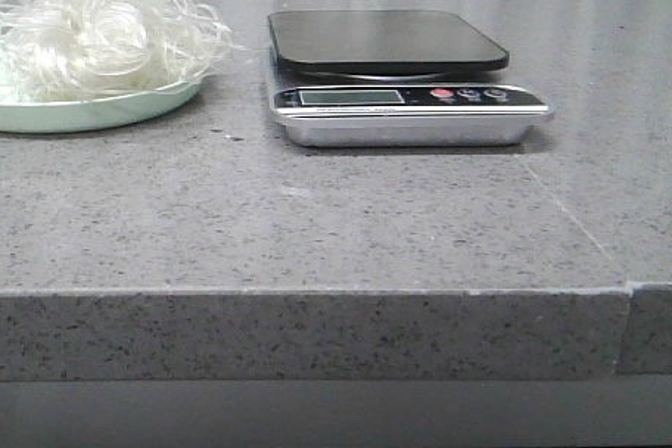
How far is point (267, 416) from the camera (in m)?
0.302
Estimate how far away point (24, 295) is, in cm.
26.0
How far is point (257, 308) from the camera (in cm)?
26.1
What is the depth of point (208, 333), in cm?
26.4
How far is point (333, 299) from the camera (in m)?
0.260
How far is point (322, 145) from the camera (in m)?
0.373
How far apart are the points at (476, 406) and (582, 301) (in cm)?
6.9
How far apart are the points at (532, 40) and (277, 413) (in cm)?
77.9
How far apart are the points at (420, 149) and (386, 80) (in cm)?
5.8
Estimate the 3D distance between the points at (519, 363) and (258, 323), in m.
0.098
